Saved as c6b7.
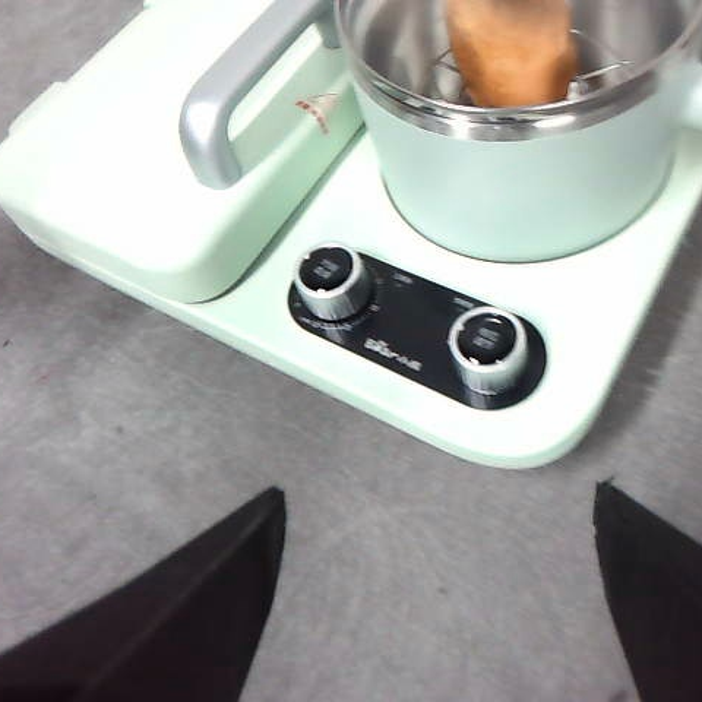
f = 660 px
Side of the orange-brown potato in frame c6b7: right.
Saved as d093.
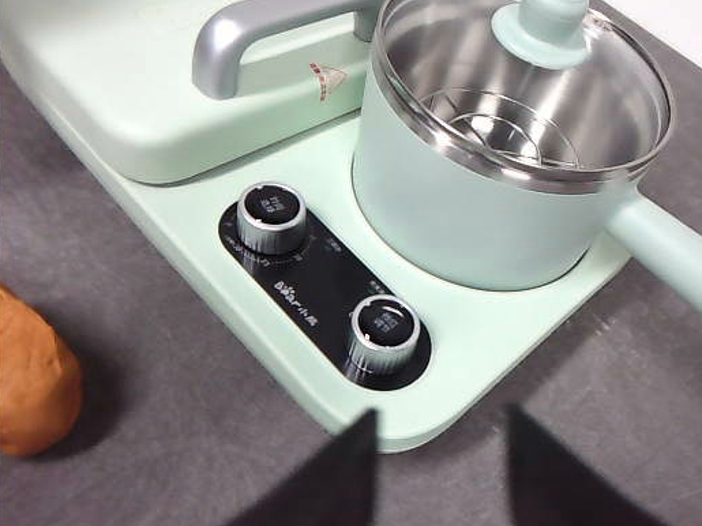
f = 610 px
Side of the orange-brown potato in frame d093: left.
